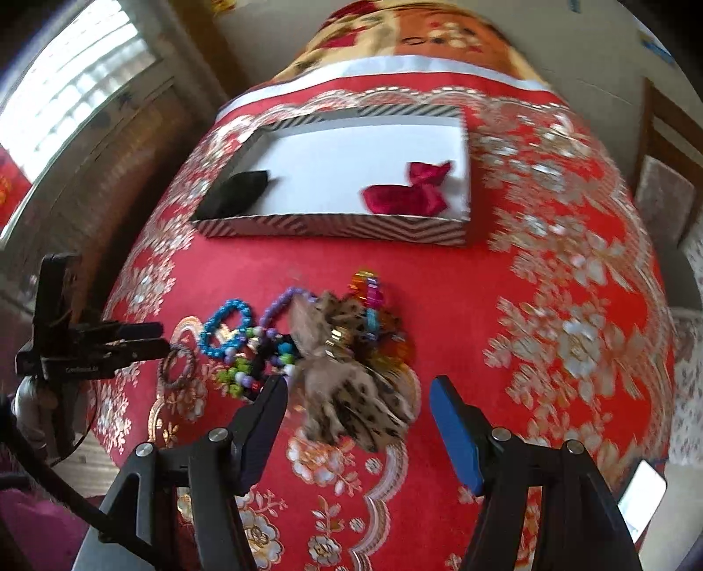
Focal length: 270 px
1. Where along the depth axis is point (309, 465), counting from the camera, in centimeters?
approximately 18cm
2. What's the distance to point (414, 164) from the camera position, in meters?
approximately 0.26m
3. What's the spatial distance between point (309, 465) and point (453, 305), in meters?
approximately 0.17m
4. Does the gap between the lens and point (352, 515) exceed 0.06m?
yes
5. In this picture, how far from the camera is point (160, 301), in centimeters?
approximately 31cm
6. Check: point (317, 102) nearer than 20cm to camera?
no
